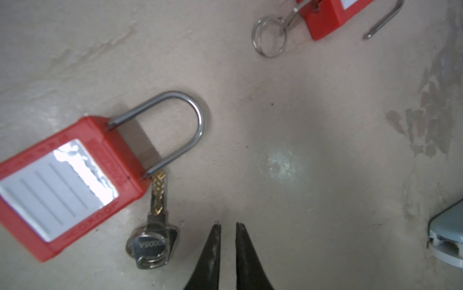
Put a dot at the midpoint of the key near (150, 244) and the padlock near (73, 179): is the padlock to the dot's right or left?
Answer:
left
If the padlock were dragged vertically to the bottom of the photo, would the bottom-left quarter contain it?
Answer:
yes
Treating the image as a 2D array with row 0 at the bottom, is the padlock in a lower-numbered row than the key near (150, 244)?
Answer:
no
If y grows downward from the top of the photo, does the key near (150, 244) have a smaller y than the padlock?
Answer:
no
